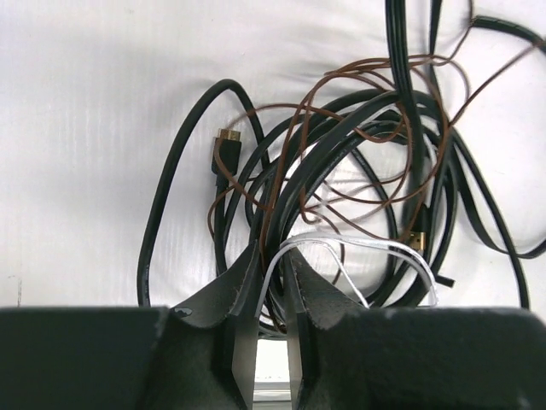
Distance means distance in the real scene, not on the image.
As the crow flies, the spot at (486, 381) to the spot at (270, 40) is 194 mm.
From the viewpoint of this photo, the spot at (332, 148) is 138 mm away.
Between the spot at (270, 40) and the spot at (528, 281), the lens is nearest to the spot at (270, 40).
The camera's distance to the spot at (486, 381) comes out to 28 mm.
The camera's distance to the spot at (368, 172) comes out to 209 mm.
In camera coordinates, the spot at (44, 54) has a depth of 169 mm.
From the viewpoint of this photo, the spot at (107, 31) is 171 mm away.
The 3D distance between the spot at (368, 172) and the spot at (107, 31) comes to 167 mm.
